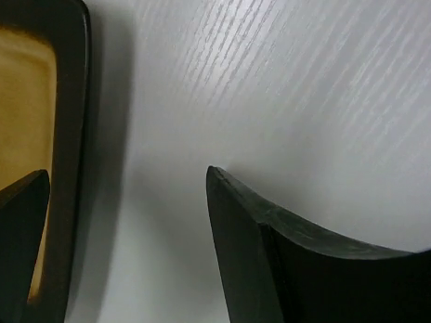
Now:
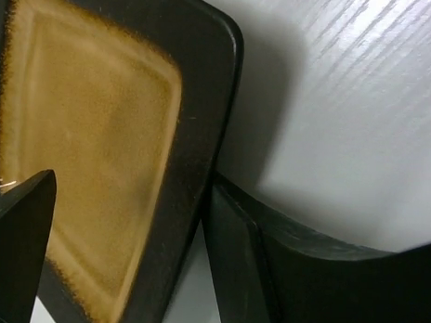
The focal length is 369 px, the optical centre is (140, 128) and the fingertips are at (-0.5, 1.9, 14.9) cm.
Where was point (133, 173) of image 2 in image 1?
[31, 147]
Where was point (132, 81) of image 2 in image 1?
[18, 71]
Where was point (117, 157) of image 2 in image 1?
[16, 140]
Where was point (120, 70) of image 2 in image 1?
[6, 64]
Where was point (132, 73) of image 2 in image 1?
[17, 64]
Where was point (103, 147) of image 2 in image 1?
[2, 136]
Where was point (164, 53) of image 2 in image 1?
[39, 37]
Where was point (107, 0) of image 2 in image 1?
out of view
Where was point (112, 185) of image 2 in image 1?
[15, 165]
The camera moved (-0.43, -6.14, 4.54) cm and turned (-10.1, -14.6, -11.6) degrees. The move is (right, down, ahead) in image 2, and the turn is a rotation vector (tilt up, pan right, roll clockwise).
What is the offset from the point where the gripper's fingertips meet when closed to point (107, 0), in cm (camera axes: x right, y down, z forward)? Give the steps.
Same point in image 1: out of view, so can't triangulate
Depth by eye ≈ 14.8 cm
Right of the camera = (x - centre x) * depth / focal length = (107 - 140) * 14.8 / 369 = -1.3 cm
Down from the camera = (y - centre y) * depth / focal length = (0 - 128) * 14.8 / 369 = -5.1 cm
Offset = (right, down, depth) - fingertips = (-1.3, -5.1, 14.8) - (-0.5, 1.9, 14.9) = (-0.8, -7.0, -0.1) cm
Between the fingers? no
